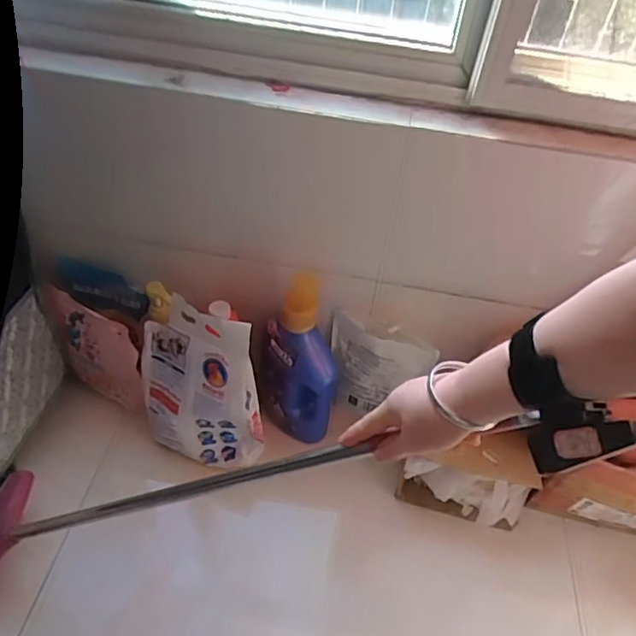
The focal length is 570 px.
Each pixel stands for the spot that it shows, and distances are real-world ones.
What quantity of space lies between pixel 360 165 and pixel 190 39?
29.0 centimetres

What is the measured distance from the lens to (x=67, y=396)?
1.08 metres

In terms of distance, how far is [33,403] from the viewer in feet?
3.12

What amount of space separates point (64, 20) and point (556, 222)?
29.23 inches

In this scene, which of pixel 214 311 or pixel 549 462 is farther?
pixel 214 311

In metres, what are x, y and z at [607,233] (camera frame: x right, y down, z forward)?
(0.421, -0.123, 0.834)

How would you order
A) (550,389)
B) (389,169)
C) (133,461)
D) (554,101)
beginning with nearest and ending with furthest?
1. (550,389)
2. (554,101)
3. (389,169)
4. (133,461)

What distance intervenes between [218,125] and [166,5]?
16.8 centimetres

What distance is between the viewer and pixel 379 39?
2.481 ft

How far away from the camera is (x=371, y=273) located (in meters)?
0.94

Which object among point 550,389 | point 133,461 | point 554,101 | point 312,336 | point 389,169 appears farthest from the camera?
point 133,461

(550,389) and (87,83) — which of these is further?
(87,83)

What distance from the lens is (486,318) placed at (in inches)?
37.54

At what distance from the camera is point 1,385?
87.7cm

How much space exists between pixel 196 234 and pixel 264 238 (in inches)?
4.44

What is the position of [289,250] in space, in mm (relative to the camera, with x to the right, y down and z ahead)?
(-47, -111, 947)

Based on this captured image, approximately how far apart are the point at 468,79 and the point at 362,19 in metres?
0.17

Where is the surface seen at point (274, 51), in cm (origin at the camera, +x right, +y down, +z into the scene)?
(-5.9, -36.1, 77.7)

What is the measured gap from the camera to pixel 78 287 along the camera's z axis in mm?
995

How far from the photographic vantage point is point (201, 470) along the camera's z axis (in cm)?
99.8

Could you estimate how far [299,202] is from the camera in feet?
2.91

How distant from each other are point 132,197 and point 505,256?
0.59m

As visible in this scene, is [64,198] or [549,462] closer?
[549,462]
